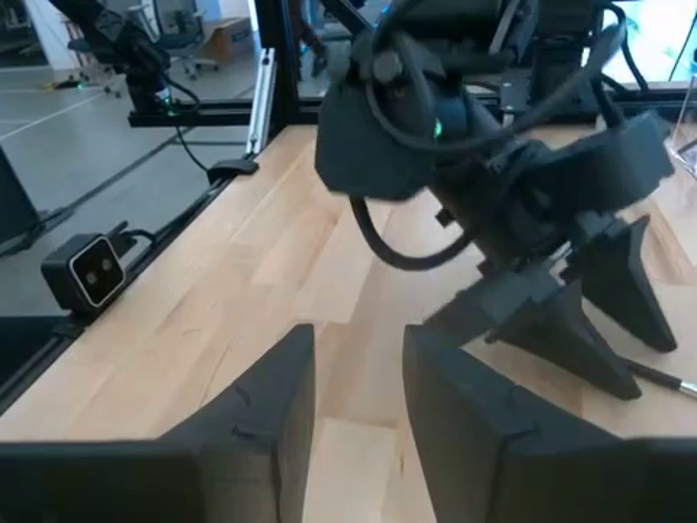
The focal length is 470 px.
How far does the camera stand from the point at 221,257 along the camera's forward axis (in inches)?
16.25

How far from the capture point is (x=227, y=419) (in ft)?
0.202

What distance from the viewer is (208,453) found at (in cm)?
3.4

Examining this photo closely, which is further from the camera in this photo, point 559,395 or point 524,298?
point 559,395

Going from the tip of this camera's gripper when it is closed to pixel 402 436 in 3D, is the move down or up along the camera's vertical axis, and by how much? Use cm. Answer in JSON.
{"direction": "down", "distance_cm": 7.5}

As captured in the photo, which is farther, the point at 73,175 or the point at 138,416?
the point at 73,175

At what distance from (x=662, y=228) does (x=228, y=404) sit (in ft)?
1.428

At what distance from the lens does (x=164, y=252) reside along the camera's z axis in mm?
429

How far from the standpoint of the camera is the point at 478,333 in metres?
0.233

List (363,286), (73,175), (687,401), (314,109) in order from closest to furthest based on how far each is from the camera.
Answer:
1. (687,401)
2. (363,286)
3. (314,109)
4. (73,175)

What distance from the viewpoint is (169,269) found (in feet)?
1.323

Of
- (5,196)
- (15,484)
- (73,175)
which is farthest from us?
(73,175)

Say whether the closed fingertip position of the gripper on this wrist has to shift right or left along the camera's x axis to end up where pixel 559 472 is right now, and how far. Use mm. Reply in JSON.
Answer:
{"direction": "right", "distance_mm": 19}

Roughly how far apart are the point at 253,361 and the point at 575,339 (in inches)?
7.54

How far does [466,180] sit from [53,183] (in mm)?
3149

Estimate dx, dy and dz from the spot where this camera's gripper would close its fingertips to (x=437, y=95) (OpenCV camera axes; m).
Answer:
(0.038, -0.097, 0.115)

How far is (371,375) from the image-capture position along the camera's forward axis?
0.956 ft

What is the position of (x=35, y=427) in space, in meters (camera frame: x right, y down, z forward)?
(-0.191, 0.102, 0.272)

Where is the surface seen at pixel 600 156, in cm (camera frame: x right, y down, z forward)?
(11.6, -4.9, 22.4)

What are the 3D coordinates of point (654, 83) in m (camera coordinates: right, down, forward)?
(0.407, -0.238, 0.653)

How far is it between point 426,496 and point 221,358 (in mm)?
156

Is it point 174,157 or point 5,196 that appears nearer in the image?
point 5,196

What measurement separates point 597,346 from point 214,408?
24.2cm

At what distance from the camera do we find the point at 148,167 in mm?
2773

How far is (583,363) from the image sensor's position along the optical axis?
262mm

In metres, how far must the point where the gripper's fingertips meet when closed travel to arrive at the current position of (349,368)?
0.193

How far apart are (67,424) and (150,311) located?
105 millimetres
